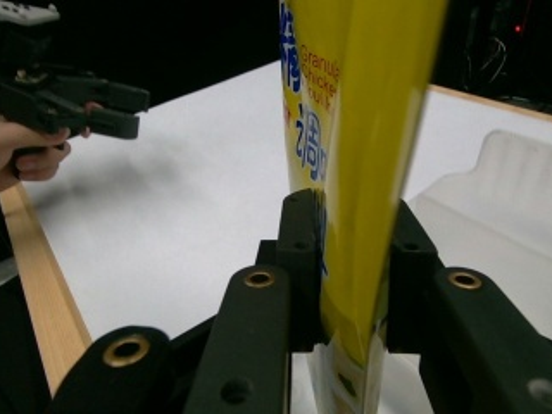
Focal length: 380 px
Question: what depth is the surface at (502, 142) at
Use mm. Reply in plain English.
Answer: The range from the camera to the surface at (502, 142) is 243 millimeters.

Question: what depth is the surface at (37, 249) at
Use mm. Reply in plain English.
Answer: The range from the camera to the surface at (37, 249) is 397 millimeters.

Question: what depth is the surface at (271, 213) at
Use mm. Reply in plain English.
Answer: The range from the camera to the surface at (271, 213) is 361 millimeters.

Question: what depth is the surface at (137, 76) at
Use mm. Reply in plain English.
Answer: The range from the camera to the surface at (137, 76) is 1193 millimeters.

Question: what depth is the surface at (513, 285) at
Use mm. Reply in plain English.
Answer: The range from the camera to the surface at (513, 285) is 214 millimeters.

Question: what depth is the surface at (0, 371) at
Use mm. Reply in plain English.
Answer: The range from the camera to the surface at (0, 371) is 322 millimeters.

